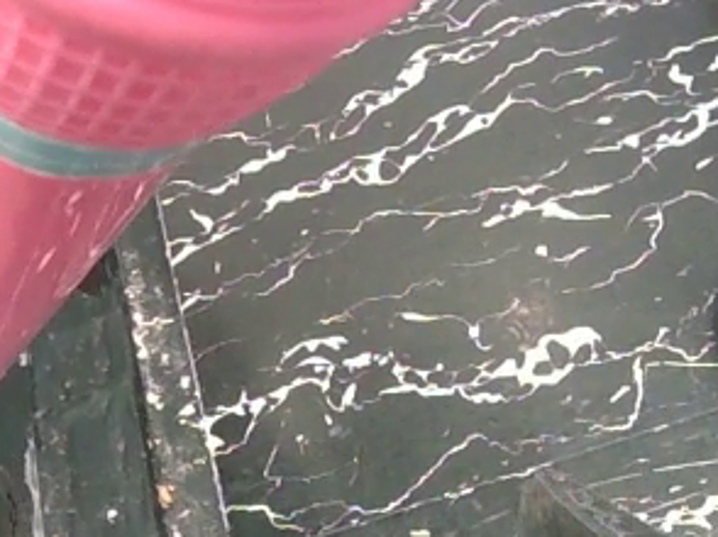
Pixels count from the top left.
how far is it the surface at (x=64, y=93) to the surface at (x=448, y=93)
Report lengths in millimeters. Digits only. 533
How far would I have to move to get from the surface at (x=206, y=294) to the surface at (x=62, y=528) in a straight line? Report lengths in millimeters. Digits only. 153
Depth estimate for the surface at (x=308, y=504), please. Report lengths in millimeters. Digits only. 460
